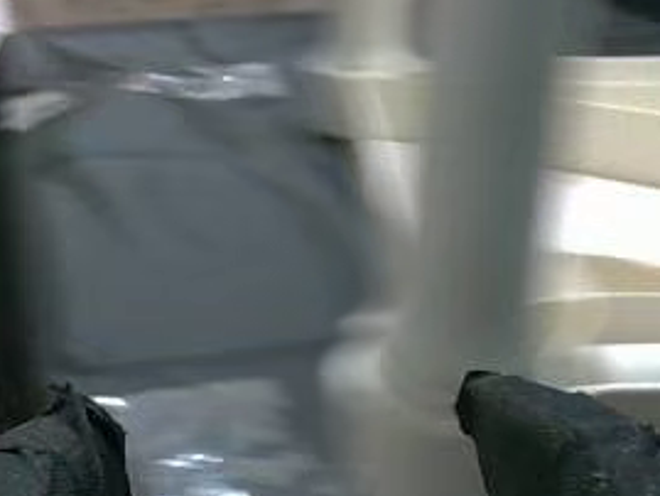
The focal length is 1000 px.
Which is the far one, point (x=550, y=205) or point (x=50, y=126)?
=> Point (x=50, y=126).
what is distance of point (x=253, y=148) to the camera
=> Approximately 52.2 cm.
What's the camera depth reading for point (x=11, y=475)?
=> Approximately 7.9 cm.
